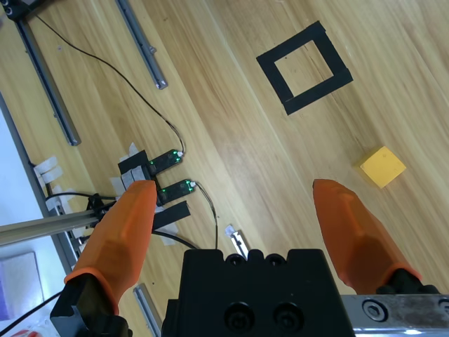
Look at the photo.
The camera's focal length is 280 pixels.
Operator: Quick check: width of the yellow cube? Tell me briefly.
Robot: The yellow cube has a width of 1.6 inches.
Operator: Quick check: width of the black tape square? Tell me briefly.
Robot: The black tape square has a width of 4.0 inches.
Operator: Depth to the black tape square, please. Answer in a sentence.
Robot: The distance between the lens and the black tape square is 15.7 inches.
Operator: Can you tell how far the yellow cube is from the camera? Answer in a sentence.
Robot: Judging by eye, the yellow cube is 13.5 inches from the camera.
